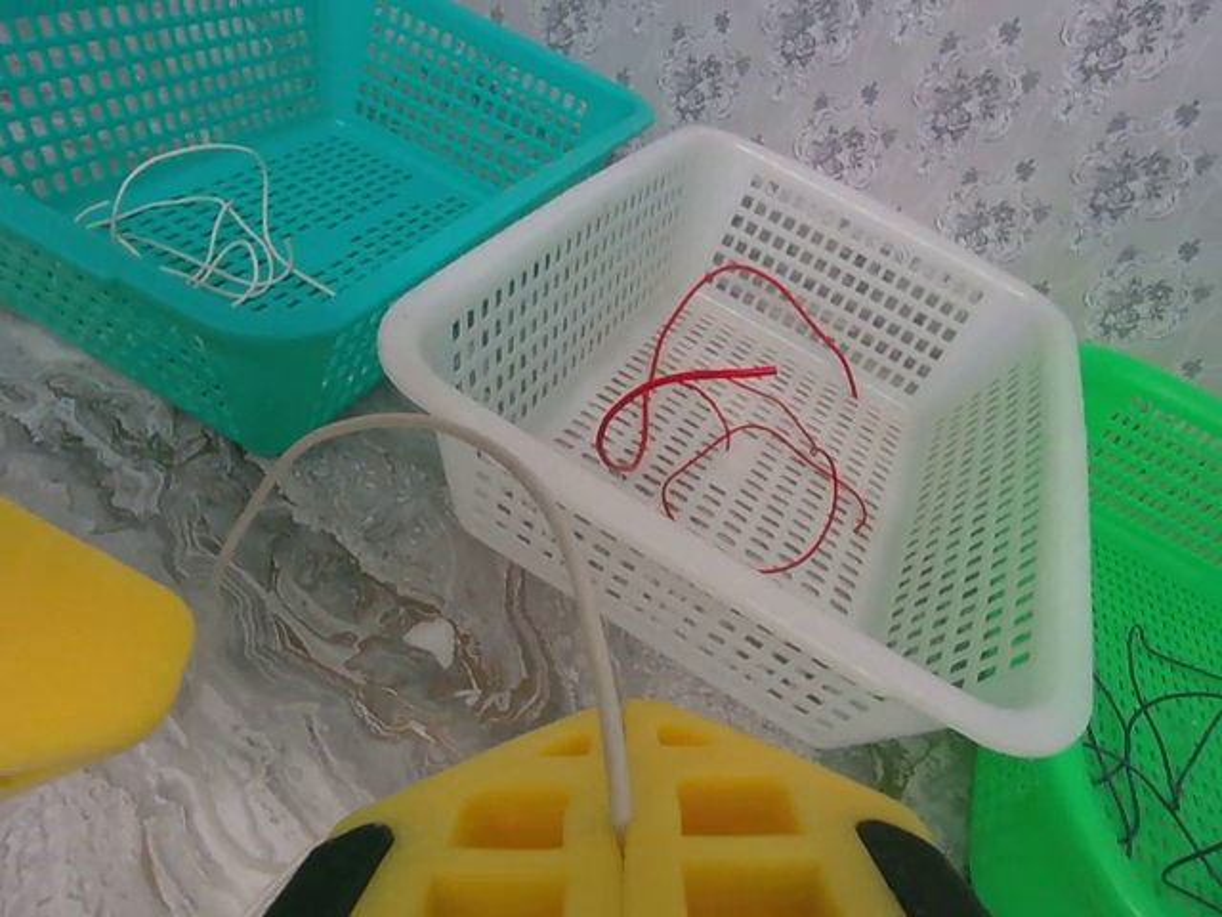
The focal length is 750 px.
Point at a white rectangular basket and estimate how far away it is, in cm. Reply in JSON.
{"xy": [1074, 537], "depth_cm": 28.4}
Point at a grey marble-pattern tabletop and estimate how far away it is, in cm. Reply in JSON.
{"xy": [403, 652], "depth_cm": 28.6}
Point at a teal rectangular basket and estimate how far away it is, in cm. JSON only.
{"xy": [231, 373], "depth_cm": 27.0}
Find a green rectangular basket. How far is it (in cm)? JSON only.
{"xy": [1165, 480], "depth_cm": 45.8}
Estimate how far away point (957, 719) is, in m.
0.210
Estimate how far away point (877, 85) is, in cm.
50.4
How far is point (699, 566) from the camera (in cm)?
21.8
